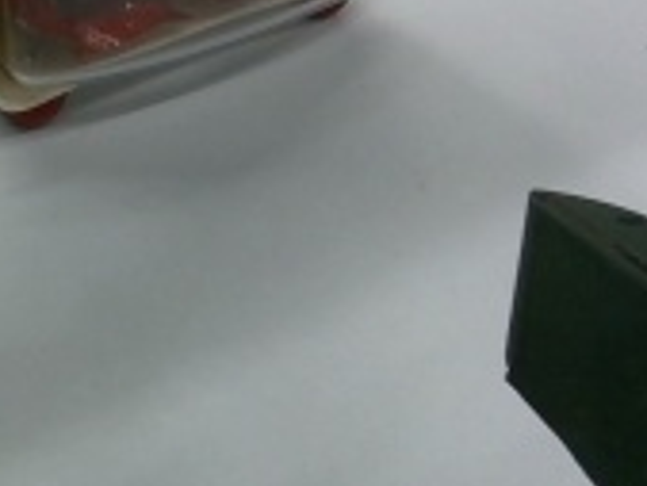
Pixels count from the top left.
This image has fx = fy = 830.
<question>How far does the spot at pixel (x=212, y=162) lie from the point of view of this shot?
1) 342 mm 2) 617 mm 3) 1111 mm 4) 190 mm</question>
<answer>4)</answer>
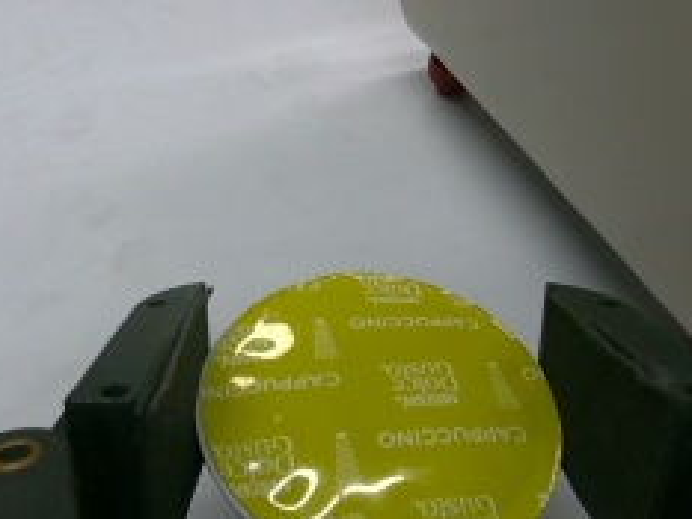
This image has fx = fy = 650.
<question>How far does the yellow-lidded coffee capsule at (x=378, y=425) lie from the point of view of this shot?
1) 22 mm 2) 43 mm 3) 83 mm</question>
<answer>3)</answer>
